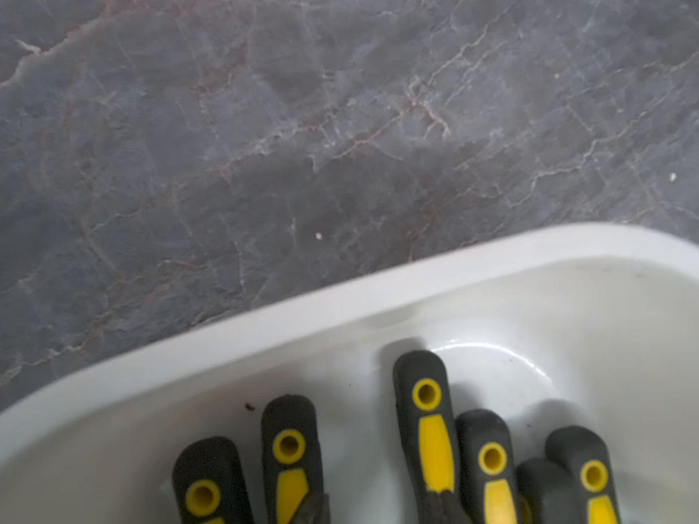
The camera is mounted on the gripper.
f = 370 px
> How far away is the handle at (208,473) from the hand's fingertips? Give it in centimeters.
4.3
